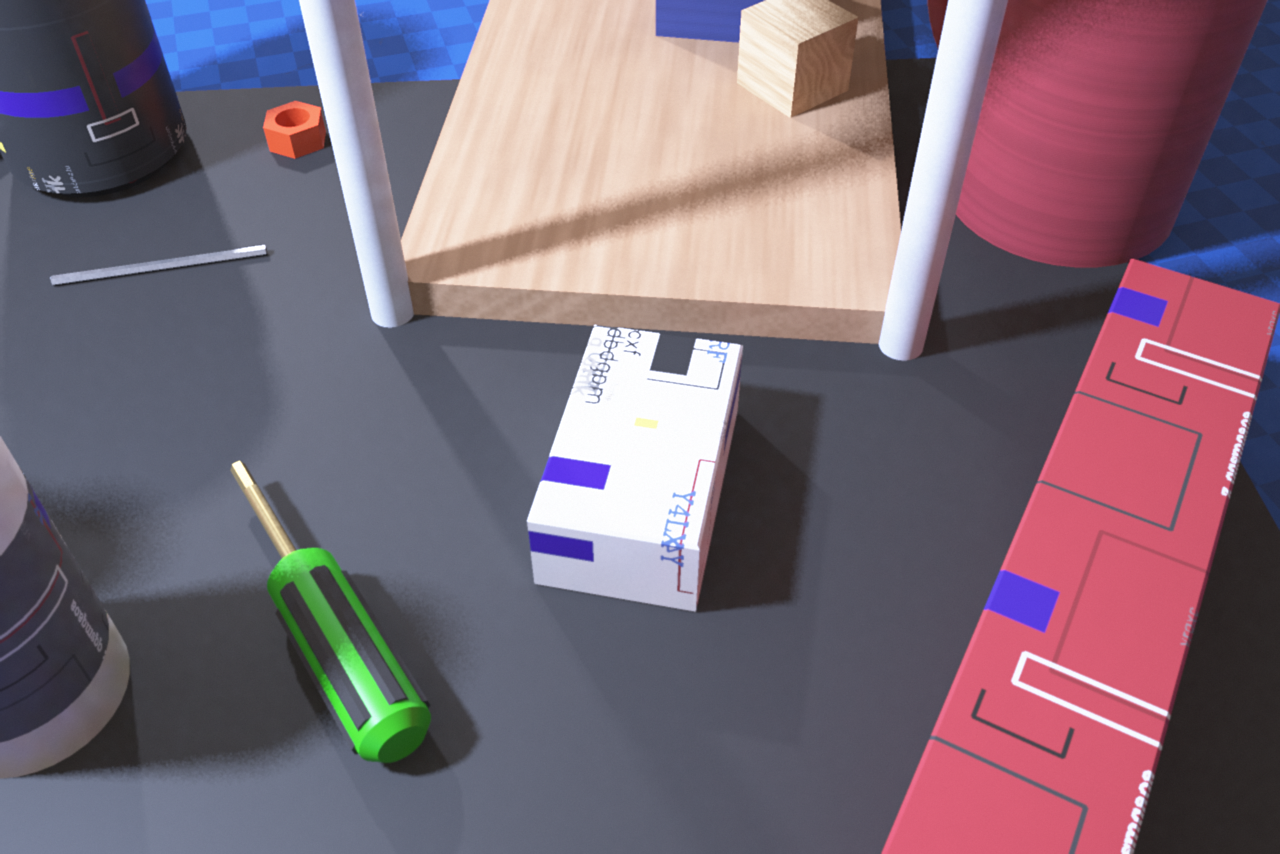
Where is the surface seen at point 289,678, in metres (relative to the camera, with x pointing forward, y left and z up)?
(0.280, 0.084, -0.060)

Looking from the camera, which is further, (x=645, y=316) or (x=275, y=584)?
(x=645, y=316)

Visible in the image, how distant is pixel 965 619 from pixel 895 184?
163 mm

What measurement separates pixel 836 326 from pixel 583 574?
0.389ft

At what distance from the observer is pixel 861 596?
0.295 meters

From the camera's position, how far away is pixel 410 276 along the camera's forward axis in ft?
1.178

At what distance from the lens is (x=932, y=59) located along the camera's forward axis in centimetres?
46.9

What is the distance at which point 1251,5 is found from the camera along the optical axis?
1.060 ft

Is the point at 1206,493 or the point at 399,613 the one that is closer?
the point at 1206,493

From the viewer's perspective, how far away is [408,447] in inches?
12.97

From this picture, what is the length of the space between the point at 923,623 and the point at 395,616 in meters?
0.131

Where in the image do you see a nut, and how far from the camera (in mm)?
[295, 129], 418 mm

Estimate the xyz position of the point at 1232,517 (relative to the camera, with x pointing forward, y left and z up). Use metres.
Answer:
(0.312, -0.158, -0.024)

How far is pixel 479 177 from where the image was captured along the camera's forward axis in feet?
1.291

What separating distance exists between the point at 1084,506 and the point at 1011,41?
0.529 ft

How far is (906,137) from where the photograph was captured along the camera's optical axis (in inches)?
17.02

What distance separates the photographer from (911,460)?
0.326 m

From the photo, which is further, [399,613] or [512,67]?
[512,67]
